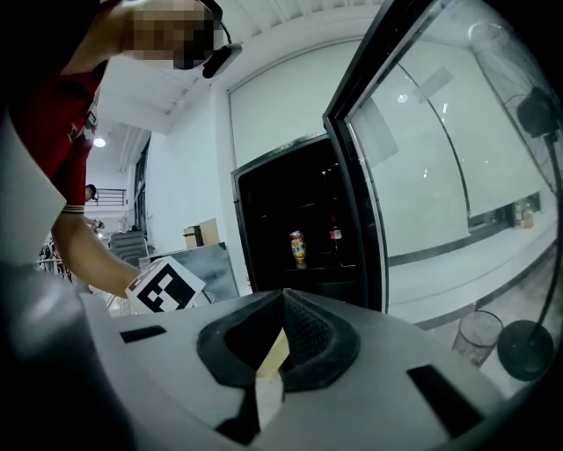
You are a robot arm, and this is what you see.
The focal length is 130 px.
What depth would a depth sensor at the camera report for the bottle at (334,235) in cm? Number only. (Use "N/A" if it's out of view.)
48.1
Where in the image can you see the fridge? (Use "N/A" if it's out of view.)
(289,220)
How far from the point at (168,177) is the point at (208,149) in cm? Number only.
95.5
depth check: the can vs the point at (271,126), which is farther
(Use "N/A" if it's out of view.)
point at (271,126)
Is the point at (380,140) farther from the camera than the point at (235,276)? Answer yes or no.
No
